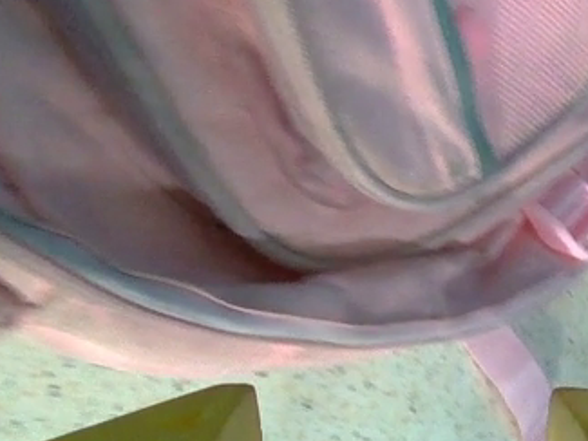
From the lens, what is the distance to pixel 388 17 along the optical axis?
0.561 feet

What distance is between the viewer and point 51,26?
15.2 cm

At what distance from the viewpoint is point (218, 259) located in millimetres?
177

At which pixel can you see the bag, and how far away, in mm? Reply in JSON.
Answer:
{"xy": [265, 6], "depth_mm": 152}

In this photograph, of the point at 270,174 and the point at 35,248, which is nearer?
the point at 35,248

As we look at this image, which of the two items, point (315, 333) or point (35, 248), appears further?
point (315, 333)

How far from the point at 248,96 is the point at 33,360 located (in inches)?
3.96

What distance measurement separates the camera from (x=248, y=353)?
0.167m

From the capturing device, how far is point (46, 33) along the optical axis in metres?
0.152

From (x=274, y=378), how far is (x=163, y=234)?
0.106m

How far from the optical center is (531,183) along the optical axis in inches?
9.37

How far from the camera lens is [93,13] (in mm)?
151

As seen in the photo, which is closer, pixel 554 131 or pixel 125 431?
pixel 125 431

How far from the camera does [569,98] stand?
227mm

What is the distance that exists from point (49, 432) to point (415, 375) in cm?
14.3

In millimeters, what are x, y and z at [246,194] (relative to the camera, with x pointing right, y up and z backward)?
(-11, 7, -180)

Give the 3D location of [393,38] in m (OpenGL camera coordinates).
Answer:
(0.025, 0.046, -0.173)

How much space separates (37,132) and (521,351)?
25.2 centimetres
